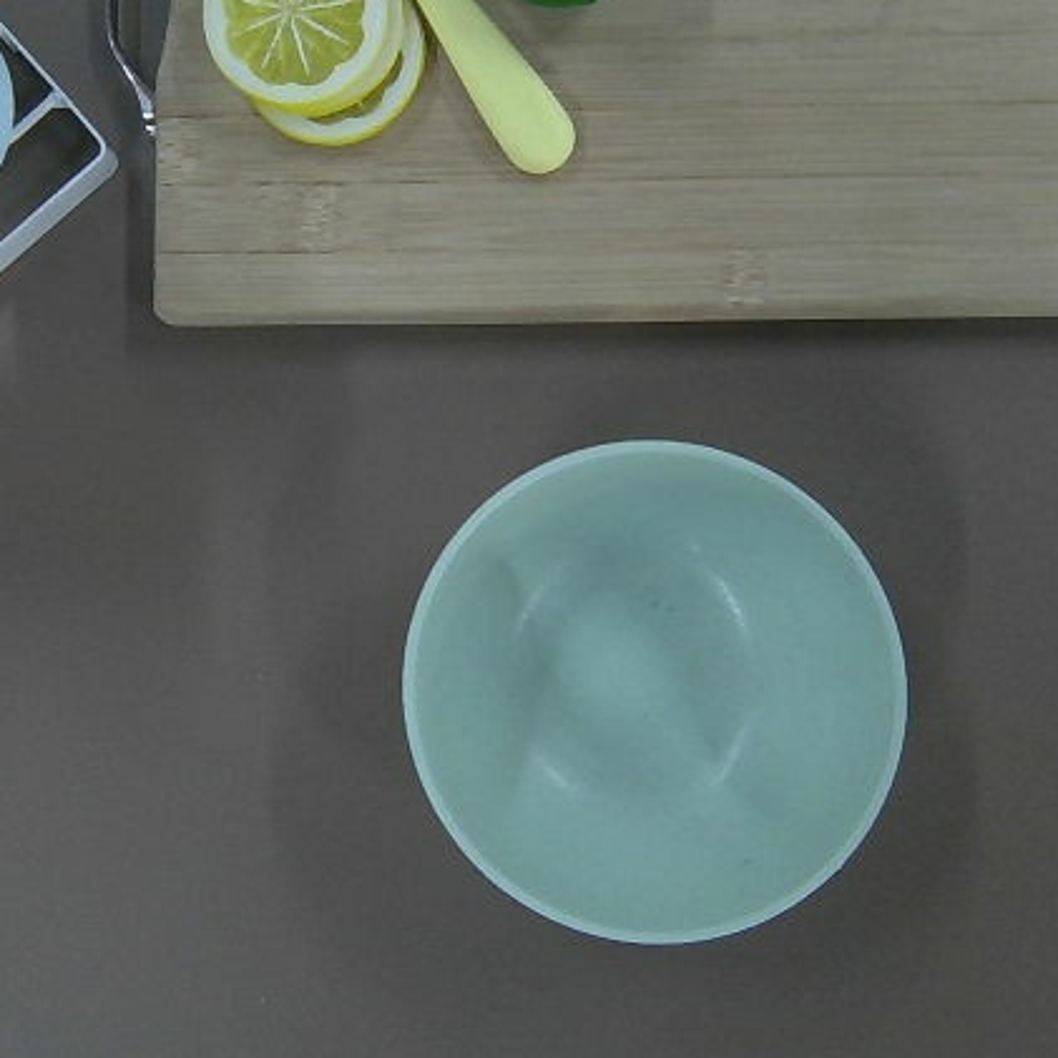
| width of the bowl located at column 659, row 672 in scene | 13.6 cm |
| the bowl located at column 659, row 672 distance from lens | 37.3 cm |
